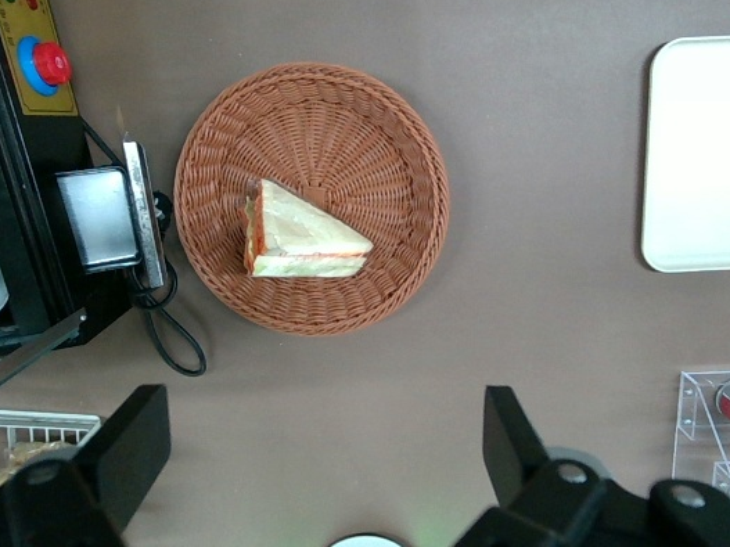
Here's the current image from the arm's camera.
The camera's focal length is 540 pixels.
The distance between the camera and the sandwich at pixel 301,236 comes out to 53.3 cm.
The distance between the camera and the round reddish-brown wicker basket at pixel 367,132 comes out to 59.1 cm.
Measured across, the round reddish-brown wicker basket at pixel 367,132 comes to 28.9 cm.
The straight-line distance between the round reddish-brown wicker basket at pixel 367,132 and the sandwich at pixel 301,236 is 14.3 cm.
